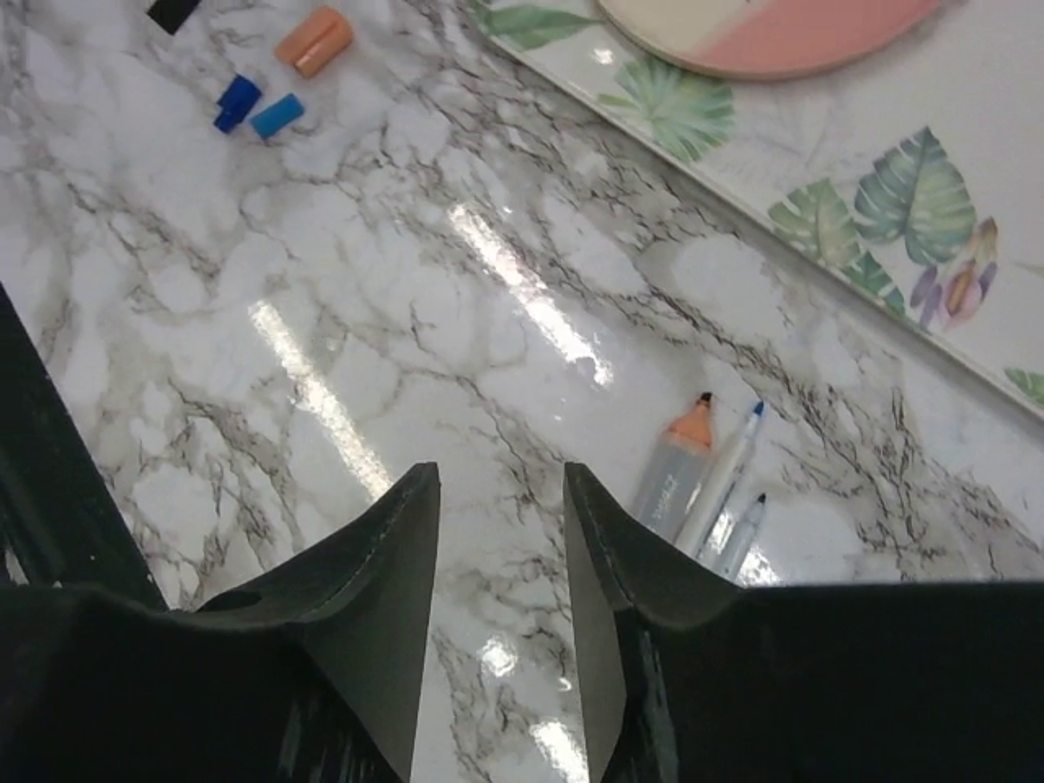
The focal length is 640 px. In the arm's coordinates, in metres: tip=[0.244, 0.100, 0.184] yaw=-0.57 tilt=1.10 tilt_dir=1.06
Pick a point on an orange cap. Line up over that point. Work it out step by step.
Orange cap: at (323, 33)
Spot straight below the gripper: (557, 512)
Offset right in the image ≈ -0.126 m
Offset up in the image ≈ 0.273 m
Image right, in the arm's axes = (cos(yaw), sin(yaw)) = (cos(-0.57), sin(-0.57)) = (0.842, -0.540)
Image up, in the arm's axes = (-sin(yaw), cos(yaw)) = (0.540, 0.842)
Move = offset right · image right + offset up · image up = -0.126 · (0.842, -0.540) + 0.273 · (0.540, 0.842) = (0.041, 0.298) m
Target = tip + move = (0.244, 0.100) + (0.041, 0.298) = (0.285, 0.398) m
Distance to move = √(0.041² + 0.298²) = 0.301 m
Lined up already (within 0.02 m)? 0.301 ≥ 0.02, so no
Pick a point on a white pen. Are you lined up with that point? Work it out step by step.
White pen: at (734, 457)
Spot straight below the gripper: (557, 512)
Offset right in the image ≈ 0.084 m
Offset up in the image ≈ 0.023 m
Image right, in the arm's axes = (cos(yaw), sin(yaw)) = (cos(-0.57), sin(-0.57)) = (0.842, -0.540)
Image up, in the arm's axes = (-sin(yaw), cos(yaw)) = (0.540, 0.842)
Move = offset right · image right + offset up · image up = 0.084 · (0.842, -0.540) + 0.023 · (0.540, 0.842) = (0.083, -0.026) m
Target = tip + move = (0.244, 0.100) + (0.083, -0.026) = (0.327, 0.074) m
Distance to move = √(0.083² + (-0.026)²) = 0.087 m
Lined up (within 0.02 m)? 0.087 ≥ 0.02, so no
